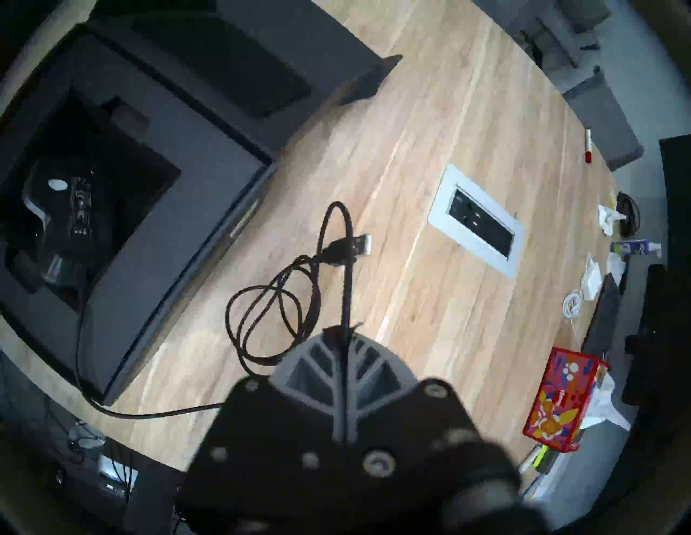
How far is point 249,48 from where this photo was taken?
26.3 centimetres

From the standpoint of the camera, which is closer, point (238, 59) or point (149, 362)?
point (238, 59)

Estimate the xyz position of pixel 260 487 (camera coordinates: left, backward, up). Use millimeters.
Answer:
(16, -44, -45)

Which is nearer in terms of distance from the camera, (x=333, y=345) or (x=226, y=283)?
(x=333, y=345)

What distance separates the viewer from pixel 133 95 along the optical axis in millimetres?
156

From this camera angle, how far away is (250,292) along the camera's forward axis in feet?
1.06

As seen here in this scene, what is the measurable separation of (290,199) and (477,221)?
1.114 feet

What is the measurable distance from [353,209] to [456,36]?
459 millimetres

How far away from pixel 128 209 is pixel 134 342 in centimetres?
11.2

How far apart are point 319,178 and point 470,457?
0.35m

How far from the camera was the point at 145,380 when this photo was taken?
0.907ft

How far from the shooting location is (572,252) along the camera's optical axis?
2.003 feet

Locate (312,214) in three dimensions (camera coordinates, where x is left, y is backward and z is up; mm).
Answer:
(40, -354, 63)

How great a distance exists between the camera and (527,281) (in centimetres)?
52.7

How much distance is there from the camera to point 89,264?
154 mm

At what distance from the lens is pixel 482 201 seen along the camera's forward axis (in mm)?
472

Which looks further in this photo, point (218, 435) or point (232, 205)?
point (232, 205)
